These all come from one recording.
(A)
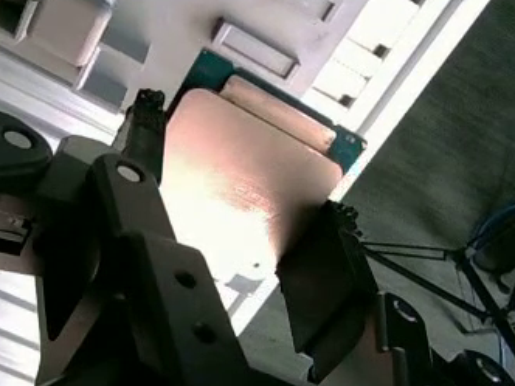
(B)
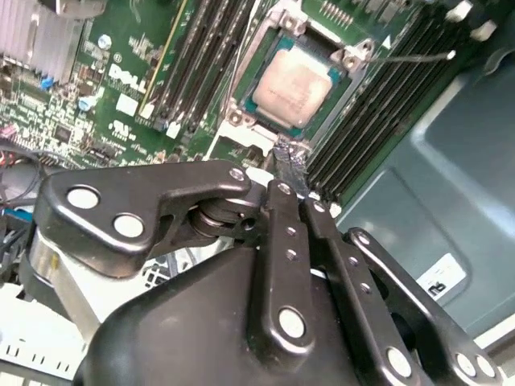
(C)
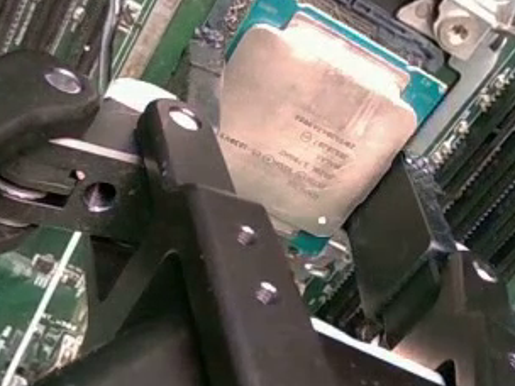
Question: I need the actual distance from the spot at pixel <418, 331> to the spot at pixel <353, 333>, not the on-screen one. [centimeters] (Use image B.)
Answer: About 3.6 centimetres, straight-line.

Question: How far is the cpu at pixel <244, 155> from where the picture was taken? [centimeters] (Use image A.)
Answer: That's 14.2 centimetres.

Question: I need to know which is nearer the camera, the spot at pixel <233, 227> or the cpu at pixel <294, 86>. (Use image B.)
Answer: The spot at pixel <233, 227> is closer.

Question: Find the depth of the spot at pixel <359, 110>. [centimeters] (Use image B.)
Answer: Its depth is about 22.2 centimetres.

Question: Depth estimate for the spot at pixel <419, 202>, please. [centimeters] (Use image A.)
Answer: Maybe 146.2 centimetres.

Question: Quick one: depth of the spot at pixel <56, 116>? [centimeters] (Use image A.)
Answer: Approximately 42.9 centimetres.

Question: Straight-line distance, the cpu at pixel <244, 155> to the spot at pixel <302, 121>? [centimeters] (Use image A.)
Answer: Looks like 1.5 centimetres.

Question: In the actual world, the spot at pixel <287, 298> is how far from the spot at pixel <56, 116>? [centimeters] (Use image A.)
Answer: I get 32.8 centimetres.

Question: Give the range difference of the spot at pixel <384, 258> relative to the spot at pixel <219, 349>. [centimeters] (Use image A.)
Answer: 124.9 centimetres.

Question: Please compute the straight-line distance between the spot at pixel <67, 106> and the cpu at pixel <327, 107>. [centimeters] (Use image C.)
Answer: That's roughly 5.9 centimetres.

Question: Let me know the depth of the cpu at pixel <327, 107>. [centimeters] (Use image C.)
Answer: Roughly 13.9 centimetres from the viewpoint.

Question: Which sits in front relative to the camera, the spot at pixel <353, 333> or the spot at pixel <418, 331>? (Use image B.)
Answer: The spot at pixel <353, 333>, I think.

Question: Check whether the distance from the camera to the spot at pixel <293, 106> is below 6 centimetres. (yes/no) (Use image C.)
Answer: No

